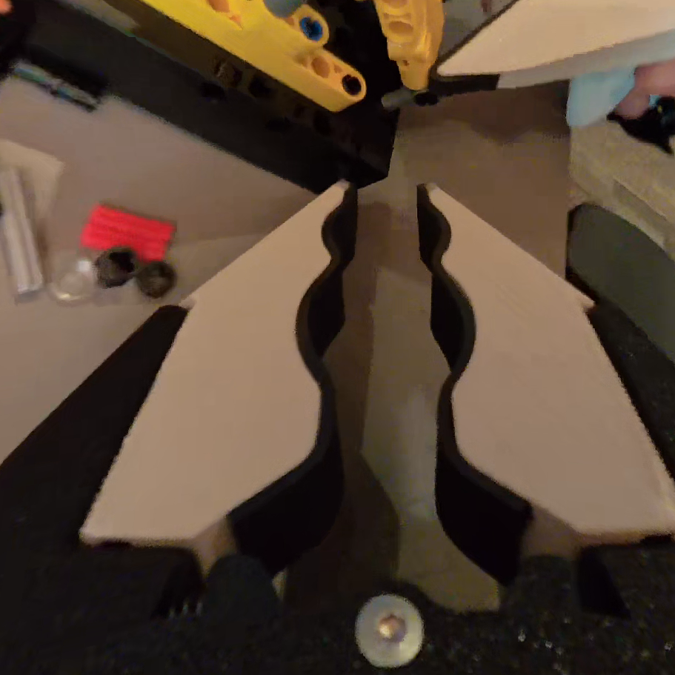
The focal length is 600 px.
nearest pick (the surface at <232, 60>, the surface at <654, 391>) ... surface at <654, 391>
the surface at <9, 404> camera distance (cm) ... 11.5
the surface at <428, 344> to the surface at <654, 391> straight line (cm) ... 9.4
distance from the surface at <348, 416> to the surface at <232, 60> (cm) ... 8.7
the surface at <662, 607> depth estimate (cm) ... 5.9
